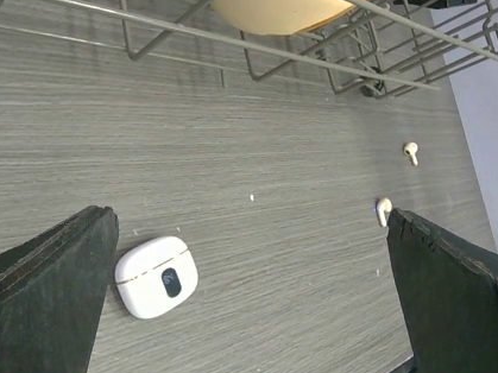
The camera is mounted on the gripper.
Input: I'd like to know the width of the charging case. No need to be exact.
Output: 0.05 m.
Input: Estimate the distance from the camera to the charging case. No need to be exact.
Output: 0.29 m.
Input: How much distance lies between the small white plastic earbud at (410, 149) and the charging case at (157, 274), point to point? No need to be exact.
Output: 0.42 m.
